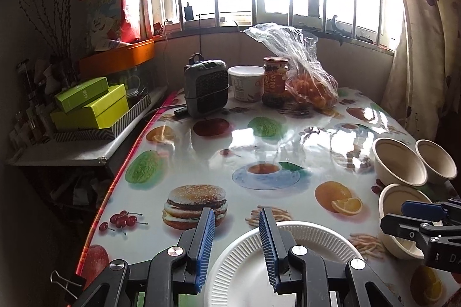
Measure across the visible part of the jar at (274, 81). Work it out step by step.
Real size ~ 5.6 cm
Edge pixels: (263, 81), (285, 82)
Size in the image = sqrt((285 - 263)**2 + (82 - 81)**2) = 22 px
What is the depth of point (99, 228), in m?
0.24
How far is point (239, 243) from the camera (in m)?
0.20
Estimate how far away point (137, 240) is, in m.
0.23
